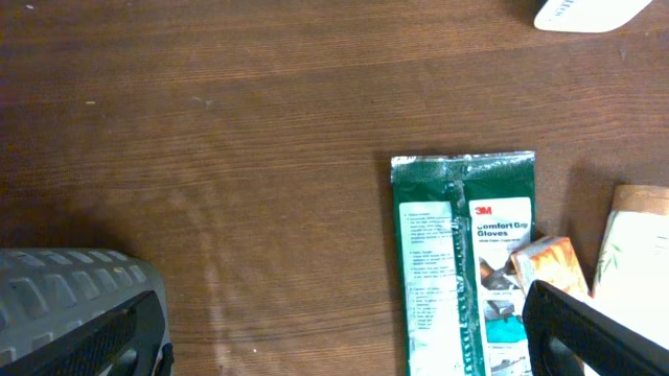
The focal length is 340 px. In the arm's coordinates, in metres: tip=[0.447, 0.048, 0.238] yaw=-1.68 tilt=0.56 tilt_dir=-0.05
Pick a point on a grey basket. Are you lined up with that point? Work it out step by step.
Grey basket: at (64, 285)
Where the gripper would land: (343, 248)
Error right in the picture ≈ -0.182 m
Error up in the picture ≈ -0.018 m
Picture right, in the arm's axes = (cos(yaw), sin(yaw)) = (cos(-1.68), sin(-1.68)) = (-0.109, -0.994)
Picture up, in the arm's axes = (-sin(yaw), cos(yaw)) = (0.994, -0.109)
Move = error right · picture right + error up · picture up = -0.182 · (-0.109, -0.994) + (-0.018) · (0.994, -0.109) = (0.002, 0.183) m
New position = tip + move = (0.447, 0.048) + (0.002, 0.183) = (0.449, 0.231) m
Distance to move = √(0.002² + 0.183²) = 0.183 m
Lined up (within 0.02 m)? 0.183 ≥ 0.02, so no
